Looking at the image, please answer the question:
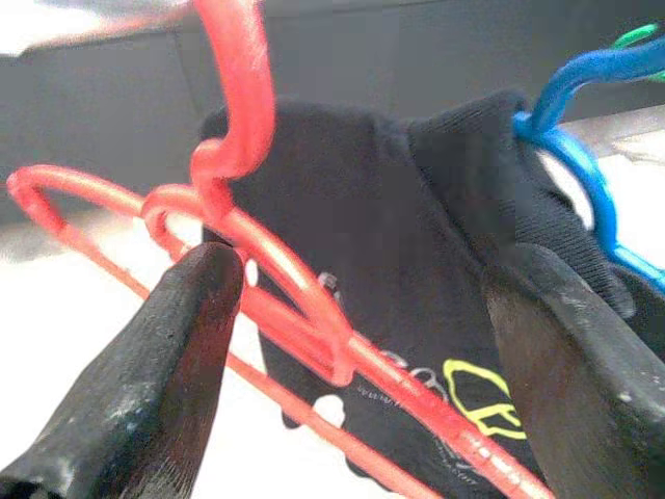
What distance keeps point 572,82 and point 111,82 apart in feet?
2.308

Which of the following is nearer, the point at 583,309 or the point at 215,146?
the point at 583,309

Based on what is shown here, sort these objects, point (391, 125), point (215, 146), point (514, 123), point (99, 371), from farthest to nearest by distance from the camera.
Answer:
point (391, 125), point (514, 123), point (215, 146), point (99, 371)

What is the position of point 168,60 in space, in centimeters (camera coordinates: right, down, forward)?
(-25.3, -29.1, 63.7)

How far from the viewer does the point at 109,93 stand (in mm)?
650

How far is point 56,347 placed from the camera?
0.829 meters

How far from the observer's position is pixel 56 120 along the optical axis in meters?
0.659

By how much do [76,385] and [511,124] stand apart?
124 millimetres

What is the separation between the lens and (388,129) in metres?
0.156

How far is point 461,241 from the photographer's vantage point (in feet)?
0.474

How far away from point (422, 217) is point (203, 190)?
0.080 metres

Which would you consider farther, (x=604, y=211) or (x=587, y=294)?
(x=604, y=211)

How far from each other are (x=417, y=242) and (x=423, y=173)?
27mm

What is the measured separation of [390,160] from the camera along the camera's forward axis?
15.8 cm

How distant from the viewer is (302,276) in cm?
11.7

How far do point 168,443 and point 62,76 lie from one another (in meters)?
0.728

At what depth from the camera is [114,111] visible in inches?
26.51

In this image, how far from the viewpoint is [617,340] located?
0.064 metres

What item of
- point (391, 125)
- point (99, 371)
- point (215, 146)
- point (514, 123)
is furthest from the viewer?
point (391, 125)

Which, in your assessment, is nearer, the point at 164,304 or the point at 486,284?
the point at 164,304

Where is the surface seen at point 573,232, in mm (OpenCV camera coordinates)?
(66, -5, 115)

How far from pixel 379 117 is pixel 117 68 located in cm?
62.0

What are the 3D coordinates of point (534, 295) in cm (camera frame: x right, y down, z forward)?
(3.7, 0.8, 7.8)
